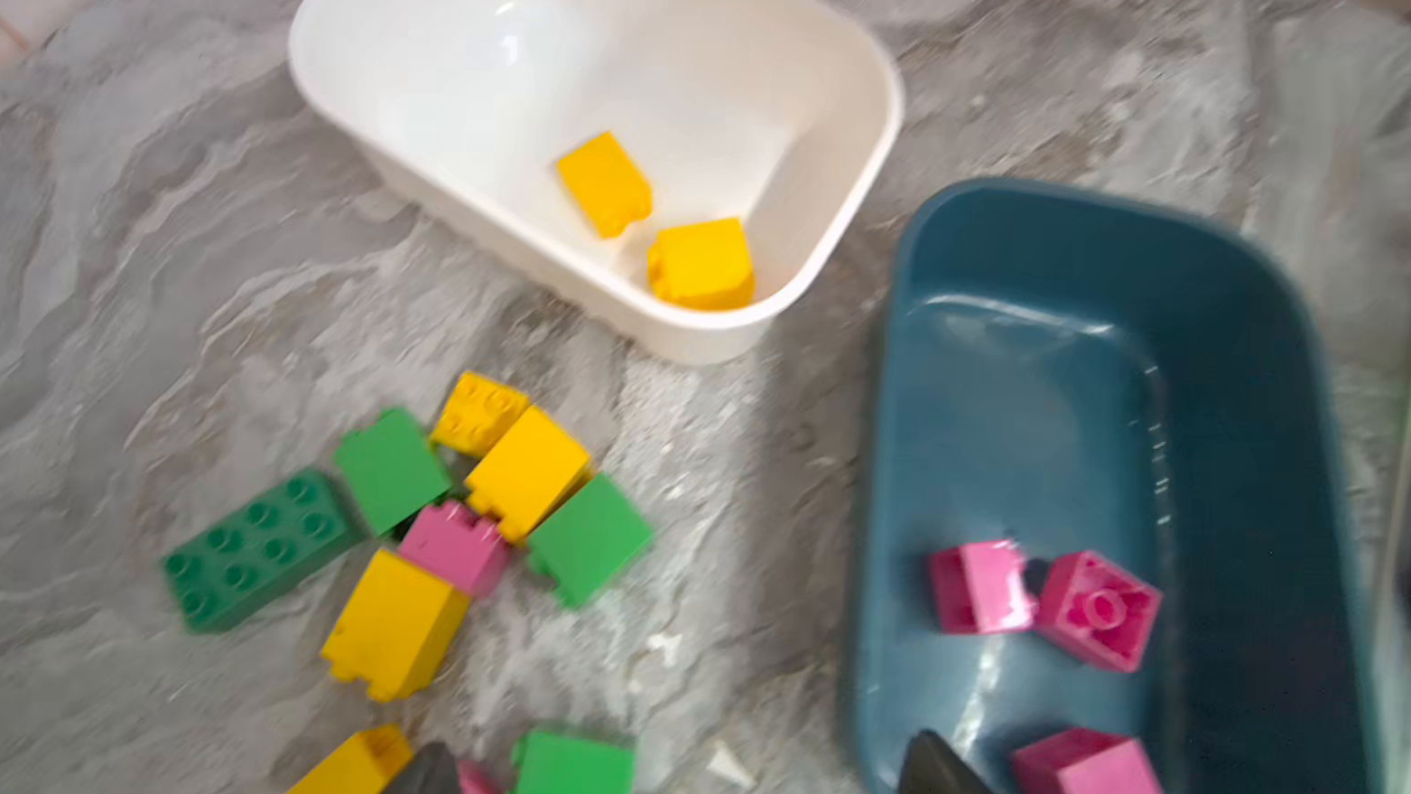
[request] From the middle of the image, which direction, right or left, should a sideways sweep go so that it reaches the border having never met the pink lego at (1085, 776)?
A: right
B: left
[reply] B
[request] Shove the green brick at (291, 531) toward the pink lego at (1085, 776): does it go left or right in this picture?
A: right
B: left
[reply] A
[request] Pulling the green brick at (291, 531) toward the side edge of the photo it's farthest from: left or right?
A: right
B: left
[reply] A
